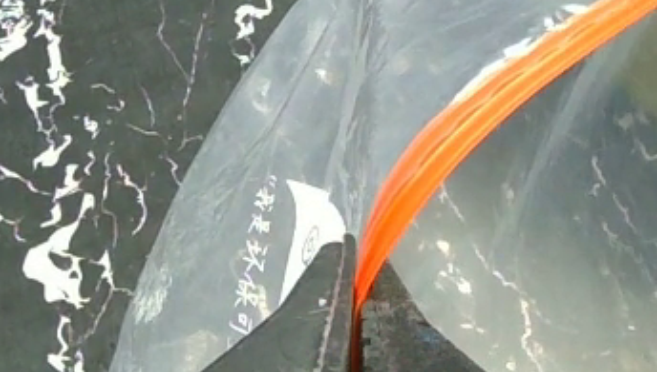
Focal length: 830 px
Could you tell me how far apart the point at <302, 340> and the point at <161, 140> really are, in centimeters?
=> 34 centimeters
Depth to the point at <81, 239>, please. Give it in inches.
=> 16 inches
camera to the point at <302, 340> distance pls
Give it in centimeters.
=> 10 centimeters
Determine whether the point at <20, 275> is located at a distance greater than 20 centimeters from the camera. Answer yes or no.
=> Yes
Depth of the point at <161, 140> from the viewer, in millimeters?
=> 432 millimeters
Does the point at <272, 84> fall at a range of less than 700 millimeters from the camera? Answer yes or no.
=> Yes
